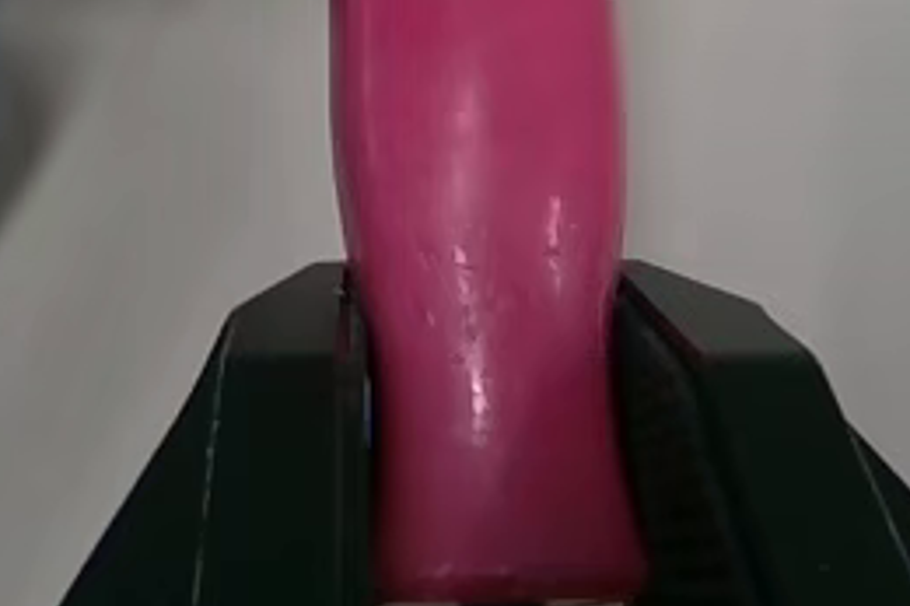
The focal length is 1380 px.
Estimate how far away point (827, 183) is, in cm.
13.7
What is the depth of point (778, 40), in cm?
14.6
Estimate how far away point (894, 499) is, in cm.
6.9
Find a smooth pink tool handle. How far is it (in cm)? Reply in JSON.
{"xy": [474, 36], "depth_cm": 9.4}
